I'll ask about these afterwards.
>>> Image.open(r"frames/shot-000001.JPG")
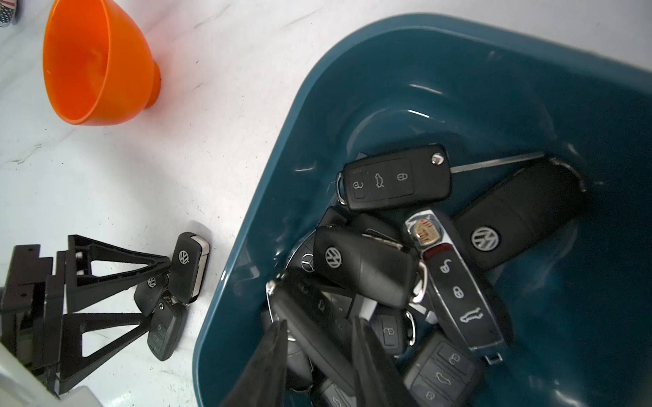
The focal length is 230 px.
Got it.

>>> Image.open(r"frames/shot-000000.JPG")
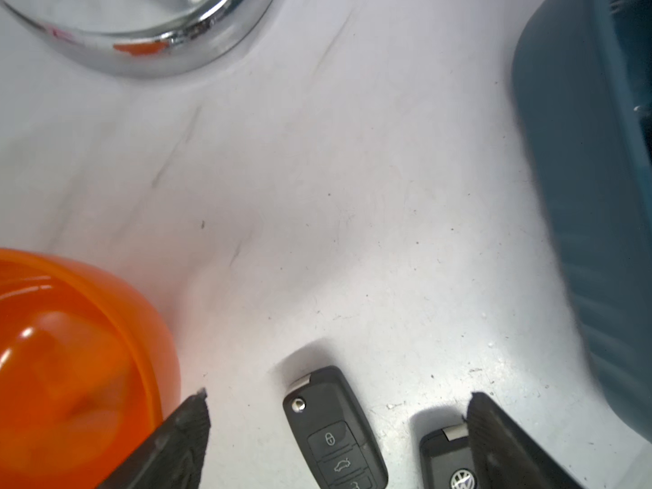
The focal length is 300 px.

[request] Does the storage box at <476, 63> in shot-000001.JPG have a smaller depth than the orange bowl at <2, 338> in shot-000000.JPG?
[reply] yes
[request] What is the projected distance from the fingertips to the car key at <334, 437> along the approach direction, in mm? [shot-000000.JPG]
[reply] 27 millimeters
